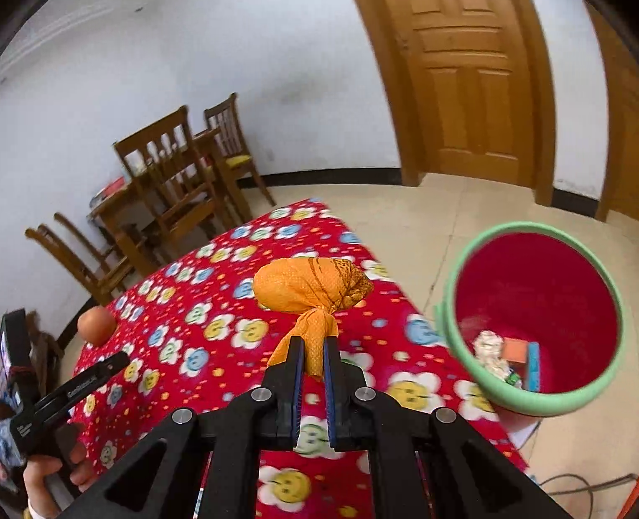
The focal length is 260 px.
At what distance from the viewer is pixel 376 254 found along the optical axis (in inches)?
46.38

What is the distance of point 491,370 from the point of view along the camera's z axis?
1.071 feet

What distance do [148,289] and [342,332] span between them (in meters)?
0.384

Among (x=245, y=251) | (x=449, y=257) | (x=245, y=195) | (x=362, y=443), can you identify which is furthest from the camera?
(x=245, y=195)

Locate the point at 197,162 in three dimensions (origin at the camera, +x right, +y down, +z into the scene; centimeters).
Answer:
(-62.2, -50.6, 115.9)

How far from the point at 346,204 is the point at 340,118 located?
0.600 m

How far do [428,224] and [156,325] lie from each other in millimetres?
1243

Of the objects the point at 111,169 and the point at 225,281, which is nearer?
the point at 225,281

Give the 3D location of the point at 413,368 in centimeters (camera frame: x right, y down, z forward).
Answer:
(6.9, 7.9, 16.8)

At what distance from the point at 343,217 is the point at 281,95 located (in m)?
1.047

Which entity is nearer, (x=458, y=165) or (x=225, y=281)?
(x=225, y=281)

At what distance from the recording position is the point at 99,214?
842 mm

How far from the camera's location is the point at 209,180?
1243mm

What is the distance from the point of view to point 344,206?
1625 millimetres

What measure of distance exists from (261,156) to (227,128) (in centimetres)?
55.9

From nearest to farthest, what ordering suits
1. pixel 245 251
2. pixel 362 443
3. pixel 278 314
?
pixel 362 443 → pixel 278 314 → pixel 245 251

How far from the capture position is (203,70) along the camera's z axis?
5.597ft

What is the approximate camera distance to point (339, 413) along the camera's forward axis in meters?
0.065

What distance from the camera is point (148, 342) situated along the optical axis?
0.283 meters

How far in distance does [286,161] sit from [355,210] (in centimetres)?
88.8

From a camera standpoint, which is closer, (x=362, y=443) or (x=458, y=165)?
(x=362, y=443)

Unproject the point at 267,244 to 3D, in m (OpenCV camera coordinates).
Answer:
(-0.077, -0.023, 0.377)

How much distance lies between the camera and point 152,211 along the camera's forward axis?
1.018 metres
